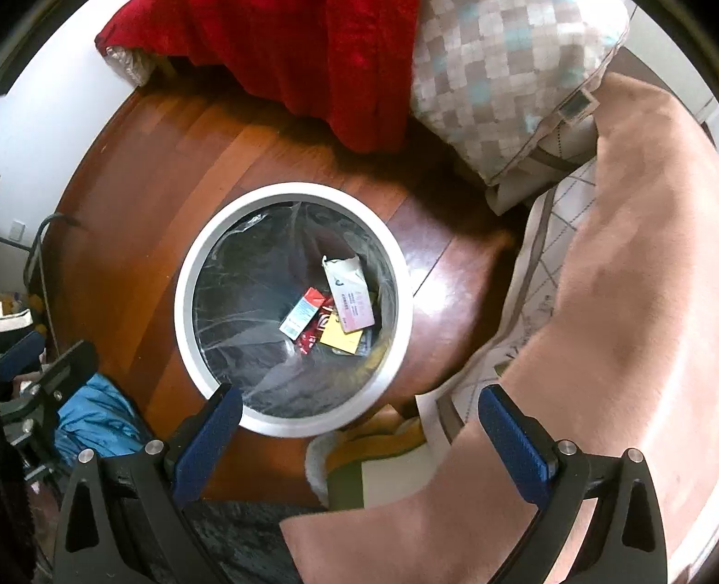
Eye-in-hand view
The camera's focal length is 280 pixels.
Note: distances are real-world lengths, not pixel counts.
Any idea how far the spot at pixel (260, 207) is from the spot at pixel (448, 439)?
291 mm
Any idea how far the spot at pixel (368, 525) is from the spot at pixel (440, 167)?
613 mm
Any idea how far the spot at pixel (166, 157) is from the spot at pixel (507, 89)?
913 mm
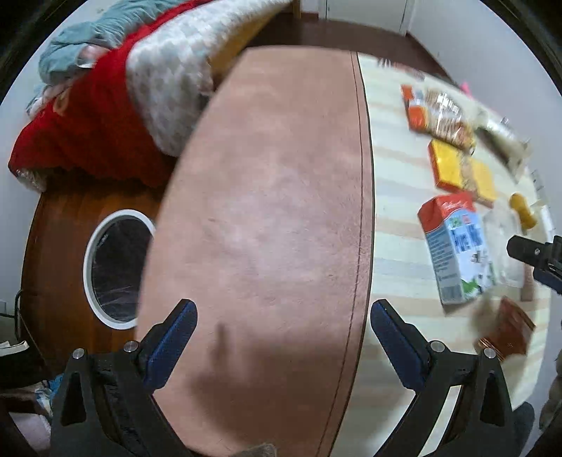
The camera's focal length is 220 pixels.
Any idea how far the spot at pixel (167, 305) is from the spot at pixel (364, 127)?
257 mm
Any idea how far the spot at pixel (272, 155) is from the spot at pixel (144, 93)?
402 mm
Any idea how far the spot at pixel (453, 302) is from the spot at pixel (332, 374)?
112 mm
